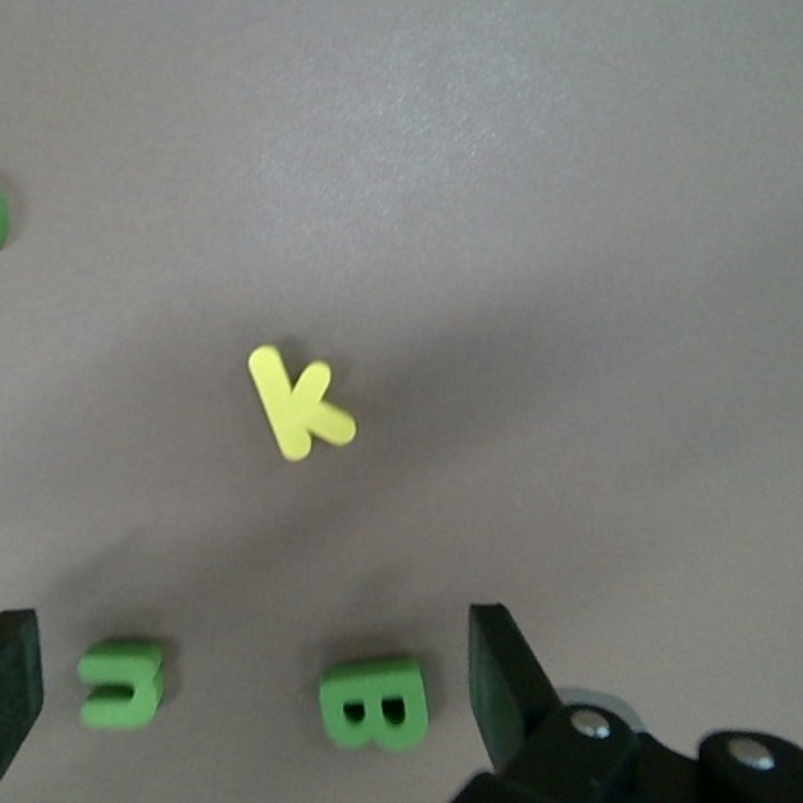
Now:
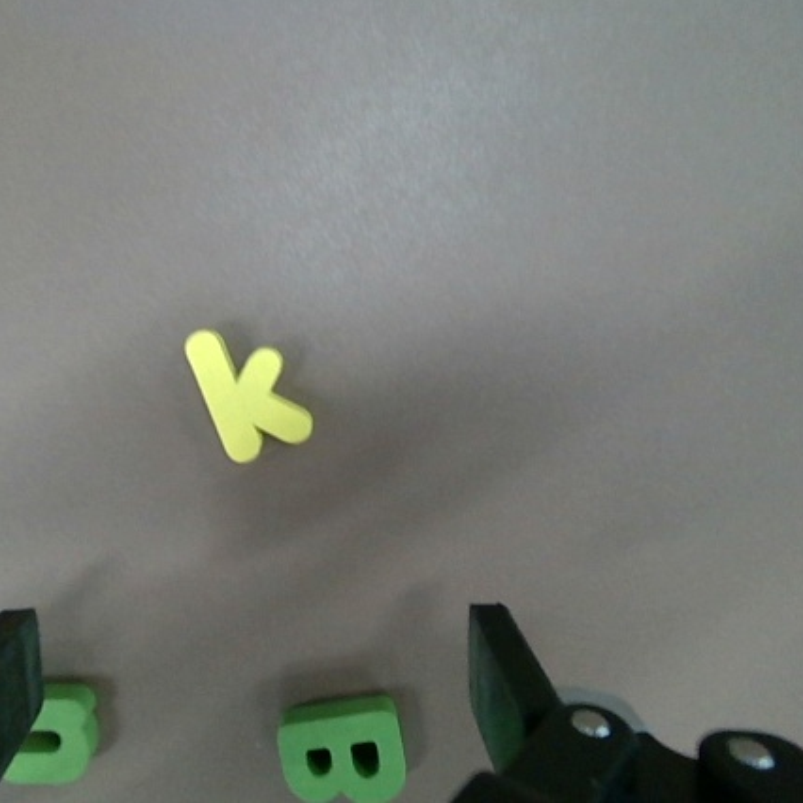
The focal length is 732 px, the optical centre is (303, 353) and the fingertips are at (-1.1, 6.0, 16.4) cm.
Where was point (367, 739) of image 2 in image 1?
[395, 694]
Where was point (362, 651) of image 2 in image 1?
[392, 619]
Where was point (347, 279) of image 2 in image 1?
[388, 294]
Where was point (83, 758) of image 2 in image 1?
[152, 707]
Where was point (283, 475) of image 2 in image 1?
[328, 466]
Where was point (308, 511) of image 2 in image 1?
[349, 499]
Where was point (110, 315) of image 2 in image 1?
[182, 331]
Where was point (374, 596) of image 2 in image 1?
[403, 572]
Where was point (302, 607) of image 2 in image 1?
[341, 581]
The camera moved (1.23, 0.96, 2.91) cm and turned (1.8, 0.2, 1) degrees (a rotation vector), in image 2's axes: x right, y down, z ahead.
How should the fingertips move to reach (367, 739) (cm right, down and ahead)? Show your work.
In image 1: (395, 694)
Lens distortion: small
Without the rotation = (395, 694) rotated by (-1.8, -0.2, -1) degrees = (400, 721)
Shift in x = 400 − 367 = 33 px
Pixels from centre = 400 − 303 = 97 px
Depth = (focal length × move right − pixels from centre × move ahead) ÷ shift = (732 × 1.23 − 97 × 2.91) ÷ 33 = (900.36 − 282.27) ÷ 33 = 618.09 ÷ 33 = 18.7 cm
Right of the camera = (x − centre x) × depth ÷ focal length = (367 − 303) × 18.7 ÷ 732 = 1.6 cm
Down from the camera = (y − centre y) × depth ÷ focal length = (739 − 353) × 18.7 ÷ 732 = 9.9 cm
Offset = (right, down, depth) − fingertips = (1.6, 9.9, 18.7) − (-1.1, 6.0, 16.4) = (2.7, 3.9, 2.3) cm
Between the fingers? no
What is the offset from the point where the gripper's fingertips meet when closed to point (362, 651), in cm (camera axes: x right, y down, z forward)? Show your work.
In image 1: (392, 619)
Lens distortion: small
Without the rotation = (392, 619) rotated by (-1.8, -0.2, -1) degrees = (395, 644)
Shift in x = 395 − 362 = 33 px
Pixels from centre = 395 − 303 = 92 px
Depth = (focal length × move right − pixels from centre × move ahead) ÷ shift = (732 × 1.23 − 92 × 2.91) ÷ 33 = (900.36 − 267.72) ÷ 33 = 632.64 ÷ 33 = 19.2 cm
Right of the camera = (x − centre x) × depth ÷ focal length = (362 − 303) × 19.2 ÷ 732 = 1.5 cm
Down from the camera = (y − centre y) × depth ÷ focal length = (651 − 353) × 19.2 ÷ 732 = 7.8 cm
Offset = (right, down, depth) − fingertips = (1.5, 7.8, 19.2) − (-1.1, 6.0, 16.4) = (2.6, 1.8, 2.8) cm
Between the fingers? no
